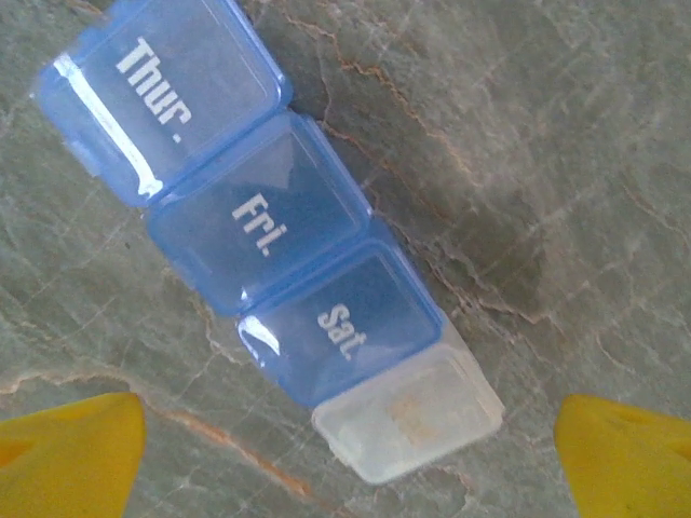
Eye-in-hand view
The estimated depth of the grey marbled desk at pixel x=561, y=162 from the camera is 3.9 inches.
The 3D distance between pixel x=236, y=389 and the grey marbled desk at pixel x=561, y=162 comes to 4.2 inches.
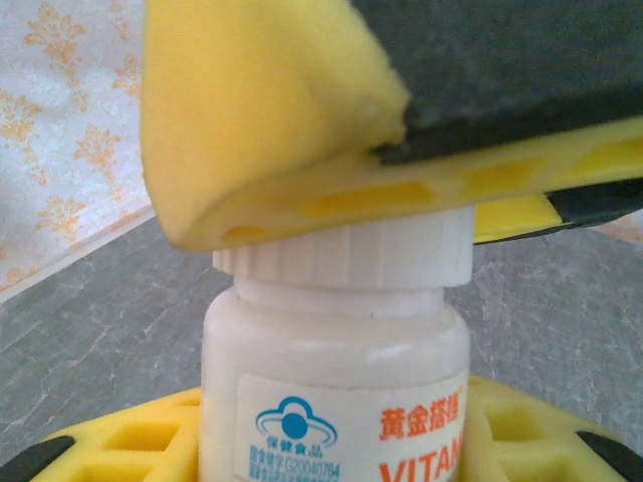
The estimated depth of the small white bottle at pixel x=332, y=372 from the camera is 2.1 inches.
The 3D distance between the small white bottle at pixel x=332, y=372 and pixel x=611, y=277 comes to 21.3 inches.
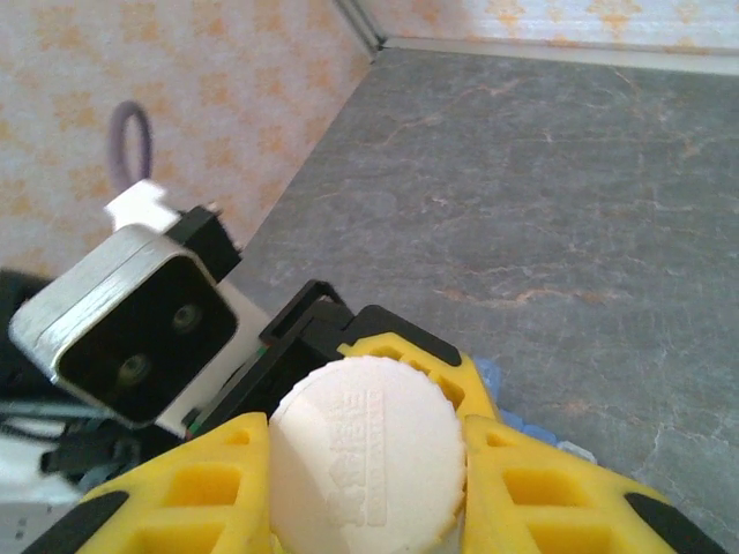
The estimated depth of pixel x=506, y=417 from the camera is 15.1 inches.
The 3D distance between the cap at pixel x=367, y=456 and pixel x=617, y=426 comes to 13.7 inches.
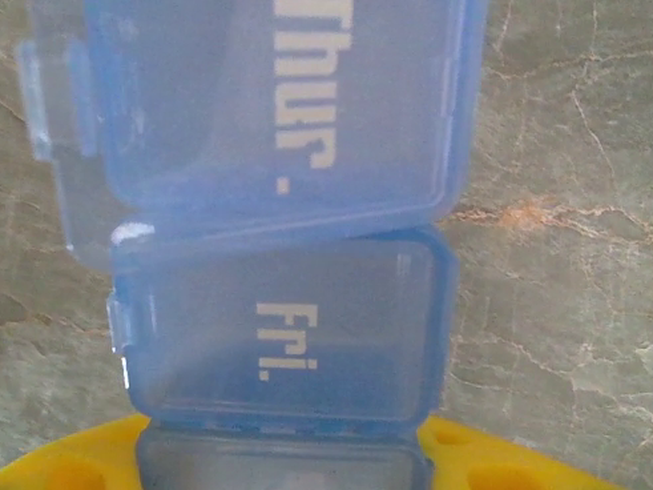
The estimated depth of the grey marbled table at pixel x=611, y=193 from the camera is 7.2 inches.
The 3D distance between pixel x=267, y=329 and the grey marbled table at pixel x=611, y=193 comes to 6.3 inches.
